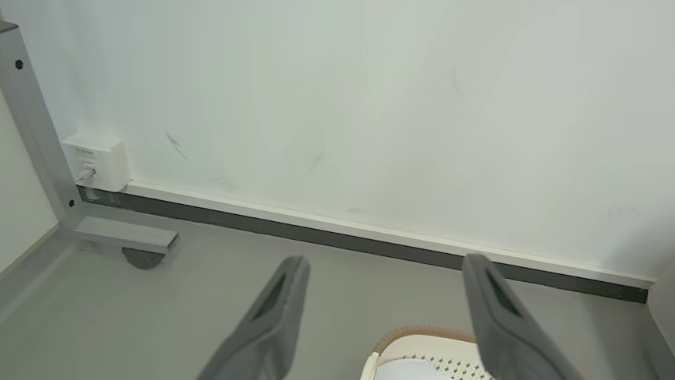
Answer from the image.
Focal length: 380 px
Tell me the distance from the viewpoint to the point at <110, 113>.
~29 in
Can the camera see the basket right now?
yes
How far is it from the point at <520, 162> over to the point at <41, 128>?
~29 in
